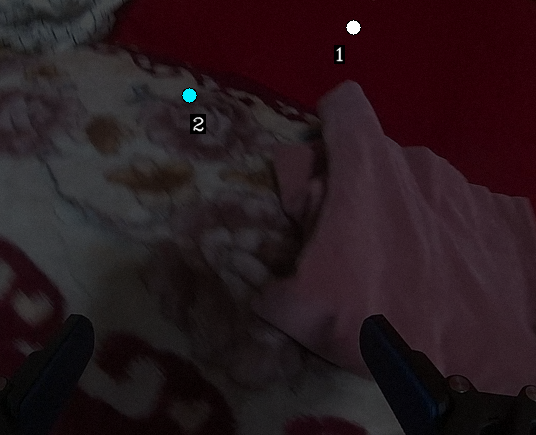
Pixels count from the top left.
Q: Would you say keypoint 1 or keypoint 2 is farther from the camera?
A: Keypoint 1
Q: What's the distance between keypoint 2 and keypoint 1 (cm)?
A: 29.1 cm
